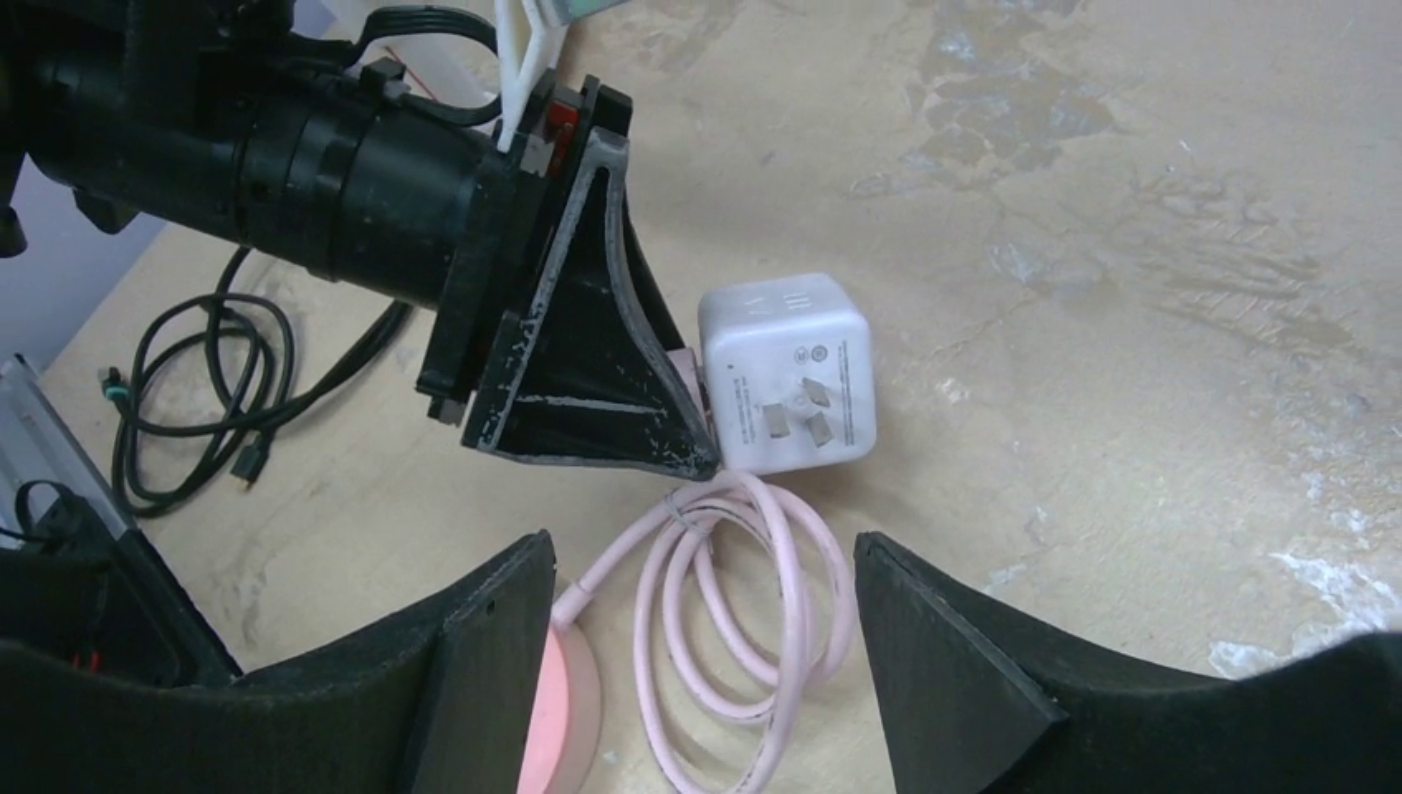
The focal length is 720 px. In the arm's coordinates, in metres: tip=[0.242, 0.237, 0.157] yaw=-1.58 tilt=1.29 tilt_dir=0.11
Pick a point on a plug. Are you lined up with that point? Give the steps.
Plug: at (786, 331)
Going straight down, the gripper lands at: (817, 610)
Gap right in the image ≈ 0.003 m
Gap up in the image ≈ 0.084 m
Image right, in the arm's axes = (cos(yaw), sin(yaw)) = (cos(-1.58), sin(-1.58)) = (-0.009, -1.000)
Image up, in the arm's axes = (-sin(yaw), cos(yaw)) = (1.000, -0.009)
Move = gap right × image right + gap up × image up = 0.003 × (-0.009, -1.000) + 0.084 × (1.000, -0.009) = (0.084, -0.004) m
Goal = tip + move = (0.242, 0.237) + (0.084, -0.004) = (0.326, 0.233) m
Length of the move = √(0.084² + (-0.004)²) = 0.084 m
Lined up (within 0.02 m)? 0.084 ≥ 0.02, so no
